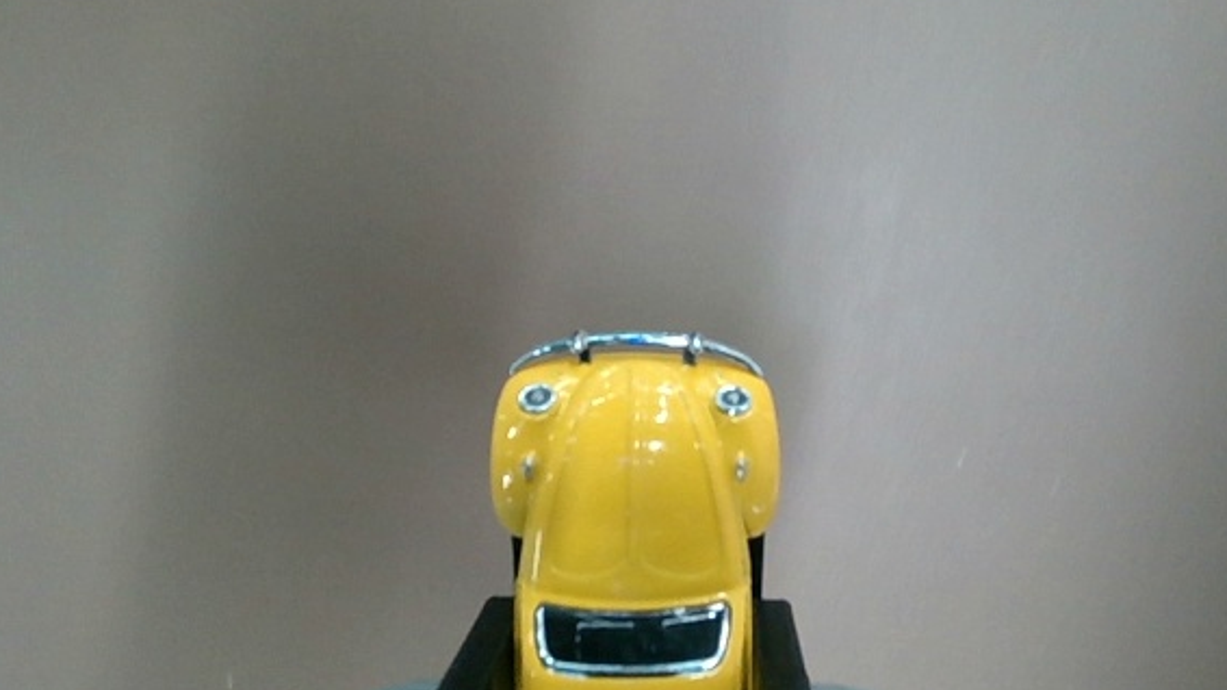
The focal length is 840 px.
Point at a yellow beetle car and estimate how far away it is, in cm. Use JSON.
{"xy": [636, 439], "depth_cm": 12.4}
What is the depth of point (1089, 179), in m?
0.321
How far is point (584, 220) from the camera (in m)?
0.337
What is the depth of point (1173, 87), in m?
0.317
